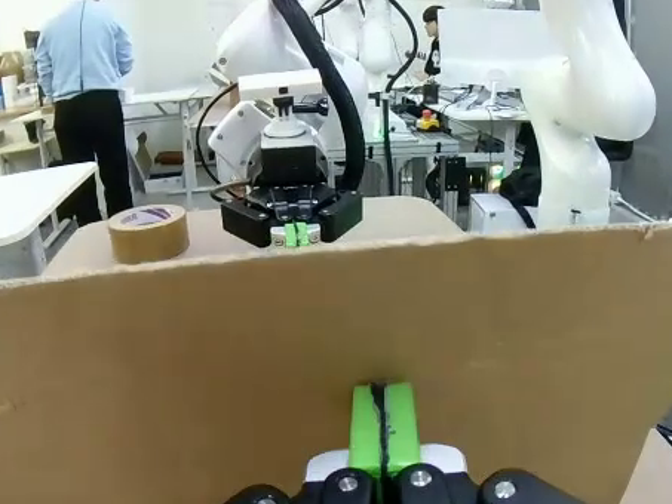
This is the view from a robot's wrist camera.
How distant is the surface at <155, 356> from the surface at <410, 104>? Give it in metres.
Roughly 2.64 m.

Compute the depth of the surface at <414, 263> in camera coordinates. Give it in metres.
Roughly 0.14 m.

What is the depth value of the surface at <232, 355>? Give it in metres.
Roughly 0.14 m.

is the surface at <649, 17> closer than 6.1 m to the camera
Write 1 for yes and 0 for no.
1

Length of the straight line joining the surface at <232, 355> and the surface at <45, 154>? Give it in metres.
Roughly 3.95 m.

